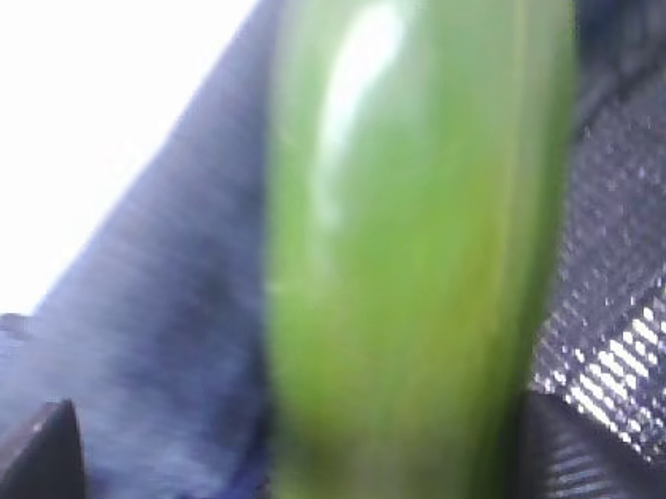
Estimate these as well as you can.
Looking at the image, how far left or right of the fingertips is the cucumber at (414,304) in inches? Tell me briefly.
Should be 0.6 inches to the right.
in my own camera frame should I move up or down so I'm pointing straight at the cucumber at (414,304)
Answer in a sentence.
Nudge it up.
